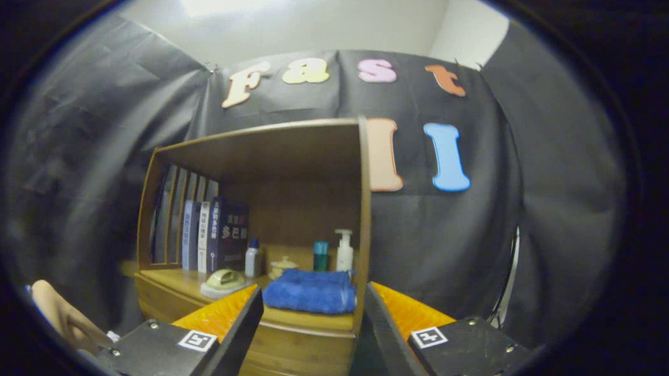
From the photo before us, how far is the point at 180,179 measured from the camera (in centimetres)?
77.3

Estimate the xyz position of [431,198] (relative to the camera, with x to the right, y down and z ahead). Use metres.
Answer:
(0.348, 0.034, 0.685)

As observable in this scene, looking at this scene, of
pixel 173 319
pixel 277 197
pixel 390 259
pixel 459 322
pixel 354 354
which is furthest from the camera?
pixel 277 197

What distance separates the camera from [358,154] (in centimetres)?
47.7

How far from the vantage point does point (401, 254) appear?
0.64m

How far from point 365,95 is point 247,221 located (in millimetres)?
762

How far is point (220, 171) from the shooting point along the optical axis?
604 mm

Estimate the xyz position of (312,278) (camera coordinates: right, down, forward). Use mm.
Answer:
(-44, 223, 409)

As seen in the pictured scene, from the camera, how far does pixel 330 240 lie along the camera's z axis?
0.64m

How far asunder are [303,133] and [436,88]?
828 millimetres

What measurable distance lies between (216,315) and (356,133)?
1.235 feet

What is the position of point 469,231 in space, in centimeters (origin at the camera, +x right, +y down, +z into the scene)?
(50.1, 16.6, 63.2)

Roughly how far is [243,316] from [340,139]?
378 mm

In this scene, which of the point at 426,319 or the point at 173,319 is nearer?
the point at 426,319

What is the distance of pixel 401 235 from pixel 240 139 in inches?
22.93

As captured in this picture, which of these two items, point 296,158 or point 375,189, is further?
point 375,189

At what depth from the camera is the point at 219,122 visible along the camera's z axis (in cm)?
86.3

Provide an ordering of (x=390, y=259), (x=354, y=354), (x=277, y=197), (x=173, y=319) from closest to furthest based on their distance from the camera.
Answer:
1. (x=354, y=354)
2. (x=173, y=319)
3. (x=390, y=259)
4. (x=277, y=197)

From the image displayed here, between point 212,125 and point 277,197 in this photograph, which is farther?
point 212,125

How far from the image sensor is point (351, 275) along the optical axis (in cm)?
43.1

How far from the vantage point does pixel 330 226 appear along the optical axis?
654 mm

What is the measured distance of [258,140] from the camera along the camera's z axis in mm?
412

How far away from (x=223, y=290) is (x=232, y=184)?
53.3 centimetres
